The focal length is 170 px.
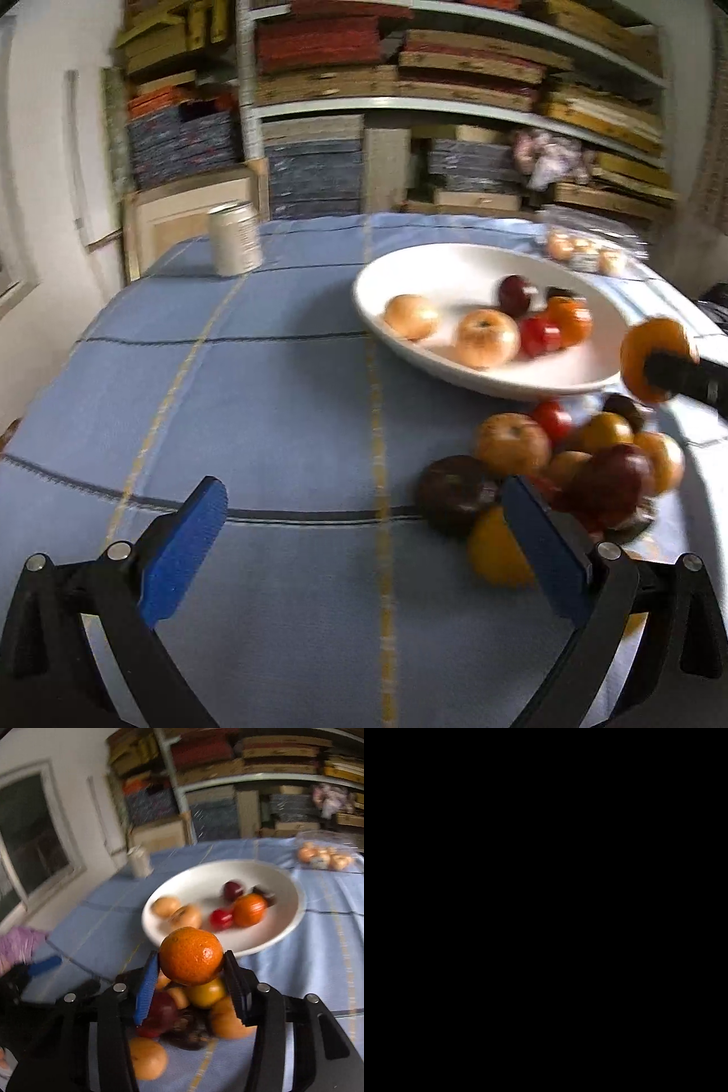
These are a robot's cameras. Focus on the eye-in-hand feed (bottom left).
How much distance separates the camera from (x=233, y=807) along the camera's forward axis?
43.47 inches

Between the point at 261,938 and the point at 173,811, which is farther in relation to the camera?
the point at 173,811

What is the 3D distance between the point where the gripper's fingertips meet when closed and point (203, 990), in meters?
0.044

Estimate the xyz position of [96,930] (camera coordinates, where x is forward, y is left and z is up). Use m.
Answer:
(0.348, 0.191, -0.045)

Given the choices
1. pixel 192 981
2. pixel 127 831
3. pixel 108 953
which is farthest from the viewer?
pixel 127 831

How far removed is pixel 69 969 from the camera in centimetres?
26.7

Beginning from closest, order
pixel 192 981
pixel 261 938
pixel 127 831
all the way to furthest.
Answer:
1. pixel 192 981
2. pixel 261 938
3. pixel 127 831

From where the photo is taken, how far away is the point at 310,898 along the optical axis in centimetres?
23.9

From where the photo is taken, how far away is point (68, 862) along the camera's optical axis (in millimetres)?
1203

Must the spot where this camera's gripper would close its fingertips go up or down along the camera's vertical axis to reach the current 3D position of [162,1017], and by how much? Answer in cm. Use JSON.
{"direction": "down", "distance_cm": 4.9}

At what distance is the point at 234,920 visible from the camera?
0.731 ft

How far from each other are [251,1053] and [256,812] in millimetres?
1387

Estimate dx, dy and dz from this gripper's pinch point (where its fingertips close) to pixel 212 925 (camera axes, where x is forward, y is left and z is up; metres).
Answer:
(0.098, -0.033, 0.018)

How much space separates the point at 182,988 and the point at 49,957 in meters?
0.192

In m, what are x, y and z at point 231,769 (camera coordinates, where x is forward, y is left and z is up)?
(0.877, -0.334, 1.005)

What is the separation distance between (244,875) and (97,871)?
4.558ft

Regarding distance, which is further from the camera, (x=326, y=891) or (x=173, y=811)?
(x=173, y=811)

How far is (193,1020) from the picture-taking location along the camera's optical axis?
13.6cm

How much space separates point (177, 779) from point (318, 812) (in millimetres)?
1103

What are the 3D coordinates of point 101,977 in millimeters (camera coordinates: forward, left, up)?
(235, 129, -104)

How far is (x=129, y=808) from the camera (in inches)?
58.04

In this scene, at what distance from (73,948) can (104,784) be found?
1.629 meters

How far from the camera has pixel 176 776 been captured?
106.2cm

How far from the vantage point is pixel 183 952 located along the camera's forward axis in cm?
10.6

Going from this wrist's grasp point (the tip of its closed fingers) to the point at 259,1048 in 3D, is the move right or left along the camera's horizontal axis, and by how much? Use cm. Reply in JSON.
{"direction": "right", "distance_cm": 1.7}

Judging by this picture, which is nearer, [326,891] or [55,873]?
[326,891]
